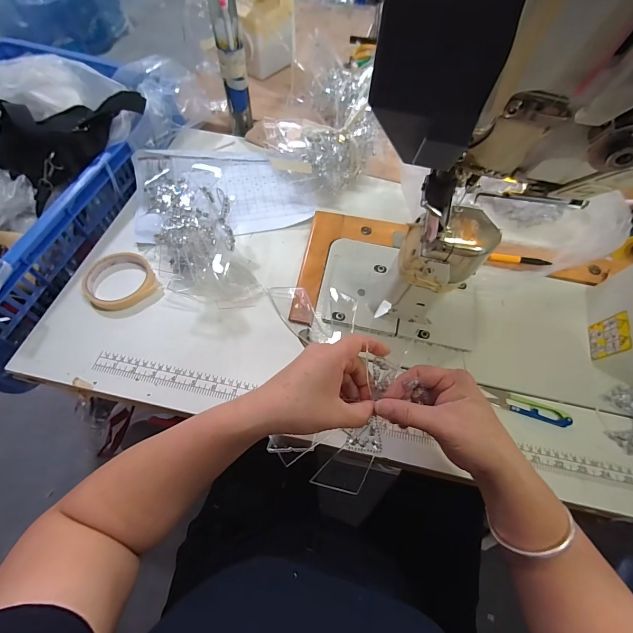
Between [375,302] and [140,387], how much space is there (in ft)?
1.03

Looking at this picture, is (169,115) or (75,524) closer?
(75,524)

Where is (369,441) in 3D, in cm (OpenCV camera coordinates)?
(5.0, 11.9, 31.6)

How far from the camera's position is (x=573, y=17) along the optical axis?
0.13 meters

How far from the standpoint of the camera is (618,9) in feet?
0.41

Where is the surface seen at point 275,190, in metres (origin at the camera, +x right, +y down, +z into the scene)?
(-0.072, -0.220, 0.580)

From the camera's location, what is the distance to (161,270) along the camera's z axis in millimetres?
480

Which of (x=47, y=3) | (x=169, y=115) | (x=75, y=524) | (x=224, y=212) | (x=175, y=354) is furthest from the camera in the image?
(x=47, y=3)

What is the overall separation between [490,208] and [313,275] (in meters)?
0.35

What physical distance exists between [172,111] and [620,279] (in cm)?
72.2

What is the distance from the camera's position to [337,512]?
553mm

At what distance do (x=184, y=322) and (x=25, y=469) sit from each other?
3.699ft

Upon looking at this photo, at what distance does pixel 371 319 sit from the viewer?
446 mm

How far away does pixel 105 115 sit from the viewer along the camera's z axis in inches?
19.89

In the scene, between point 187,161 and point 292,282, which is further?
point 187,161

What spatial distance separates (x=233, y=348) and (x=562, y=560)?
1.221 feet

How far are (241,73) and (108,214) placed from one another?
0.33 meters

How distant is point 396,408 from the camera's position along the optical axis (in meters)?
0.29

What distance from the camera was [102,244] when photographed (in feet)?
1.66

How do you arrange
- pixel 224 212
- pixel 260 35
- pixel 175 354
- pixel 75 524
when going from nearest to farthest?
pixel 75 524, pixel 175 354, pixel 224 212, pixel 260 35

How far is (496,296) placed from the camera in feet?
1.52

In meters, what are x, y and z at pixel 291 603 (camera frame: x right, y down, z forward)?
(-0.017, 0.203, 0.235)

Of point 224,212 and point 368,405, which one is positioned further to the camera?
point 224,212
